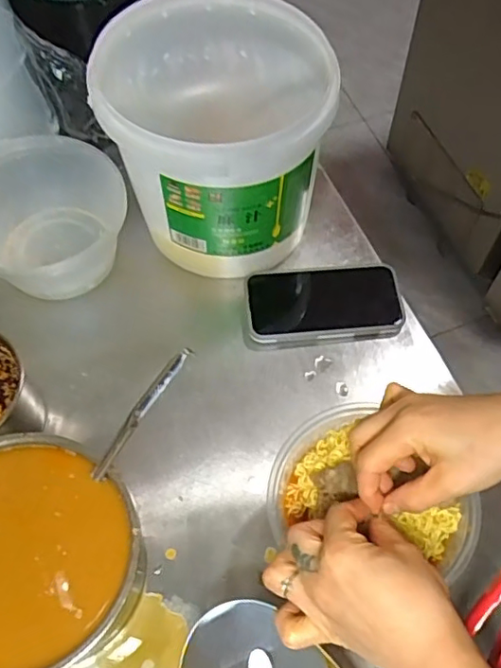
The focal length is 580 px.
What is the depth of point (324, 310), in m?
0.609
